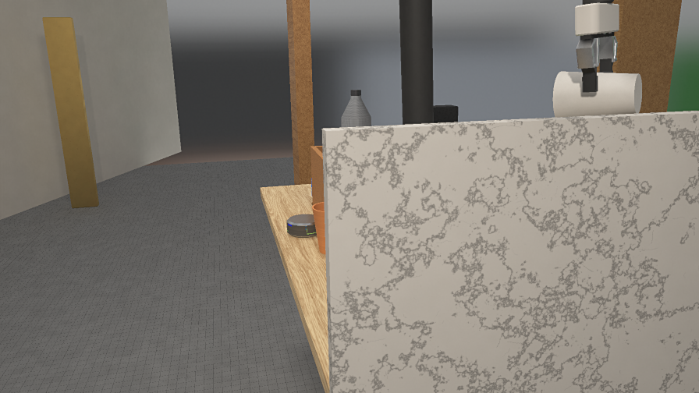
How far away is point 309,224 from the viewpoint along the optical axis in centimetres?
122.9

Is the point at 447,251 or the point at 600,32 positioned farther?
the point at 600,32

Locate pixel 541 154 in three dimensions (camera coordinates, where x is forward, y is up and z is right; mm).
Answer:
(581, 46, 210)

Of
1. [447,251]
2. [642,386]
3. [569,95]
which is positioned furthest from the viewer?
[569,95]

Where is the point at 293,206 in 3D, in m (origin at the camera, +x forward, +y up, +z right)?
(1.500, -0.027, -0.157)

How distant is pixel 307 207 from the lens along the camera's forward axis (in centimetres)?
149.0

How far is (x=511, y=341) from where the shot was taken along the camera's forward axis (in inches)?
24.92

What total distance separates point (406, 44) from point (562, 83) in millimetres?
271

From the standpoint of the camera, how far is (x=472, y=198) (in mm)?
574

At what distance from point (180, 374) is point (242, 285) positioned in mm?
737

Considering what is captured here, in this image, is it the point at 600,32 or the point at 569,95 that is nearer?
the point at 600,32

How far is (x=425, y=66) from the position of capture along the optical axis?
2.334 ft

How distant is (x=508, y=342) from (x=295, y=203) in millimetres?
967

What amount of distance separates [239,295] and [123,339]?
53.3 centimetres

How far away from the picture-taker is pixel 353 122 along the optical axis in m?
1.529

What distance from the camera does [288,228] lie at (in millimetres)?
1250

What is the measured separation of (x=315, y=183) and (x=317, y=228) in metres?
0.307

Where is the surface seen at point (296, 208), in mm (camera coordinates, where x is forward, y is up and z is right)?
(1477, -34, -146)

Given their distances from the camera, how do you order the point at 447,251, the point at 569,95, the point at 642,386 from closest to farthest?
the point at 447,251 → the point at 642,386 → the point at 569,95

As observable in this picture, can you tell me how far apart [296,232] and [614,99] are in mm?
720

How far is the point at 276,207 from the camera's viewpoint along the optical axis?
1.488 m

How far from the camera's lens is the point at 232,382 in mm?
1795

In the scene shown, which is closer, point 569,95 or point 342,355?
point 342,355
